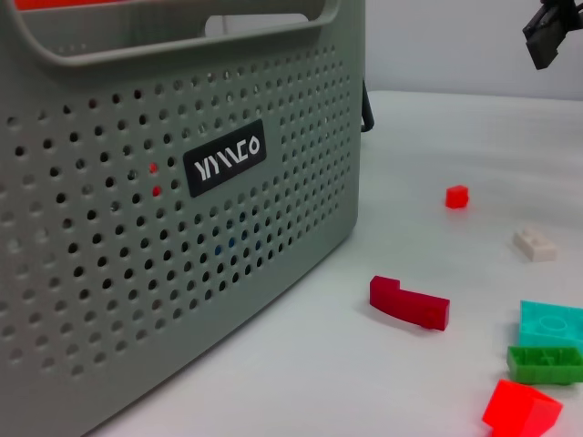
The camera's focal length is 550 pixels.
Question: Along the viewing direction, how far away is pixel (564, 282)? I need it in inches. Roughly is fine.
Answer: 14

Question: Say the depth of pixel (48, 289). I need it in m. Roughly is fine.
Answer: 0.21

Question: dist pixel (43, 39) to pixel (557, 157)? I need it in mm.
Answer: 495

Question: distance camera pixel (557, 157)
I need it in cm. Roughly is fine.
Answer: 58

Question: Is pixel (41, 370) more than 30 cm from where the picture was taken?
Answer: No.

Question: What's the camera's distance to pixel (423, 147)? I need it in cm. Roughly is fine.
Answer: 64

